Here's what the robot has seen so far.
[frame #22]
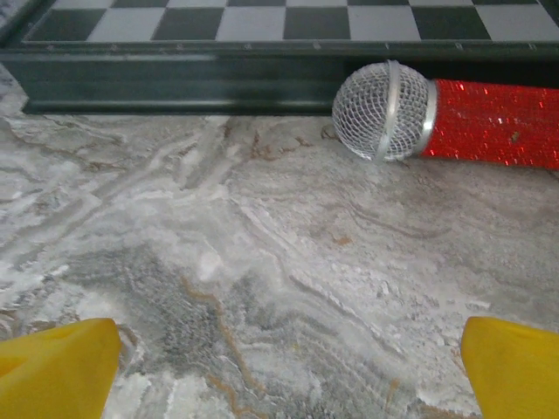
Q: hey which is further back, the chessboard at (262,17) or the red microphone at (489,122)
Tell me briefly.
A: My answer is the chessboard.
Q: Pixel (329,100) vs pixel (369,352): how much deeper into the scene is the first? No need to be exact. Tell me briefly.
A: Pixel (329,100) is farther by 0.07 metres.
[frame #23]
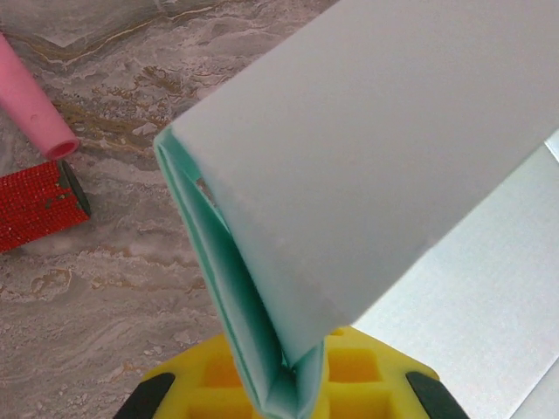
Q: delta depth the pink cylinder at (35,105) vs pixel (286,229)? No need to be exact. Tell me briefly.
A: That's about 0.14 metres.
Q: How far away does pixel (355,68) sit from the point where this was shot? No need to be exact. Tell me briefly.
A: 0.07 metres.
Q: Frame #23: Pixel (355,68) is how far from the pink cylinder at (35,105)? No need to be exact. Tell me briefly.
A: About 0.21 metres.
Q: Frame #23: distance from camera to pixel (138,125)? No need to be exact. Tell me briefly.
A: Estimated at 0.24 metres.
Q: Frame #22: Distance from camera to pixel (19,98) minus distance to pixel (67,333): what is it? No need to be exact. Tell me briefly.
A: Pixel (19,98) is farther by 0.16 metres.
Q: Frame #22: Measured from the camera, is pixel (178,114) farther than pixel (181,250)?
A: Yes
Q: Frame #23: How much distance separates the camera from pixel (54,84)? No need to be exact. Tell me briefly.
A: 0.23 metres.
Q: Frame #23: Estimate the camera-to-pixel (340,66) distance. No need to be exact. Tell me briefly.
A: Around 0.07 metres.
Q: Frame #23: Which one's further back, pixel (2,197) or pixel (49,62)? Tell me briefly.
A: Pixel (49,62) is the farther one.
